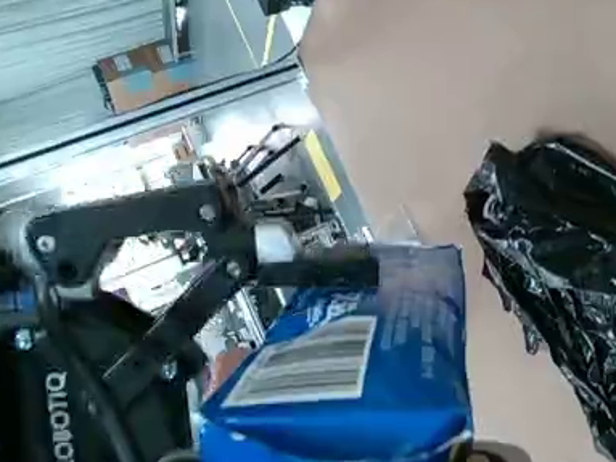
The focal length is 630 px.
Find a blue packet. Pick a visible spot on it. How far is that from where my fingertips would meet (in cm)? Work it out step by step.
Where the fingertips would meet: at (364, 406), depth ≈ 15.6 cm
Blue packet: at (328, 438), depth ≈ 10.3 cm
Forward = object depth - fingertip depth = 10.3 - 15.6 = -5.3 cm
Right of the fingertips ≈ -0.3 cm
Down from the fingertips ≈ -1.3 cm
Total distance = √(forward² + right² + down²) = √((-5.3)² + (-0.3)² + (-1.3)²) = 5.5 cm
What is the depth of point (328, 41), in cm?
110.4
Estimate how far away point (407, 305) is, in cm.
16.5
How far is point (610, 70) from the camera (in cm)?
54.3
